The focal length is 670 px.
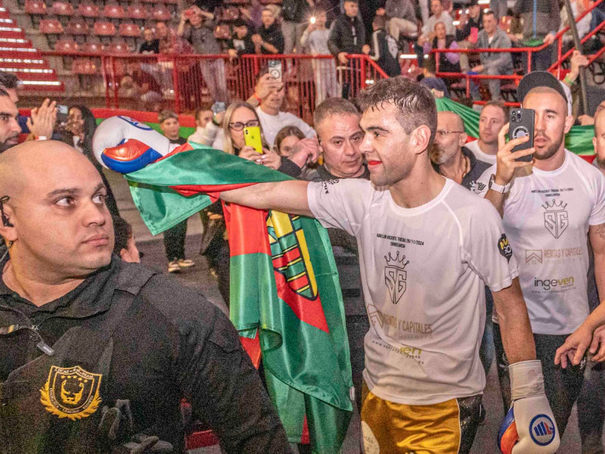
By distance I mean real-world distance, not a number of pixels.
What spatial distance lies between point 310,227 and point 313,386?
0.80 meters

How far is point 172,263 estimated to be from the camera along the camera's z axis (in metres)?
8.43

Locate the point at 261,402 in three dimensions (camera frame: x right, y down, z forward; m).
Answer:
(-0.11, 0.48, 1.84)

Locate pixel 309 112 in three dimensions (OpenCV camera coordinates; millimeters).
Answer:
(117, -1892, 11063)

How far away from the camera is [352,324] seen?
3.70 metres

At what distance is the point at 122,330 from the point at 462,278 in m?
1.43

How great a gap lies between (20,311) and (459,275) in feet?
5.31

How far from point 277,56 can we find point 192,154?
8.38 metres

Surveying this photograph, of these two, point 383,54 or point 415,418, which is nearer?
point 415,418

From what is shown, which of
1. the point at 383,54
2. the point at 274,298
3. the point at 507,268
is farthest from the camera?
the point at 383,54

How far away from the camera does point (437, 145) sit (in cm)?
453

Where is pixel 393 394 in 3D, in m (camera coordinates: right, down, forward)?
(0.38, 0.70, 2.78)

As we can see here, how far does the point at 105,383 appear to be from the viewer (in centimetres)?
174

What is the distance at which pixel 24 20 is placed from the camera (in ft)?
63.0

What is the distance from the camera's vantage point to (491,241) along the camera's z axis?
2.58 metres

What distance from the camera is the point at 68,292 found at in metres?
1.87

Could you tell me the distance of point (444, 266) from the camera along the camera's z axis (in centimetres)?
264

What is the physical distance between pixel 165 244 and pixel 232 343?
265 inches

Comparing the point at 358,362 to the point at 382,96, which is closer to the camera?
the point at 382,96

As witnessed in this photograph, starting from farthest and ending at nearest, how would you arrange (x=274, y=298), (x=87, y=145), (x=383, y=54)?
(x=383, y=54) > (x=87, y=145) > (x=274, y=298)

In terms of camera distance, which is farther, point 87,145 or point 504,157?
point 87,145

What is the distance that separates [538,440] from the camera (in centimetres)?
249

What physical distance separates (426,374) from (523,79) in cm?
208
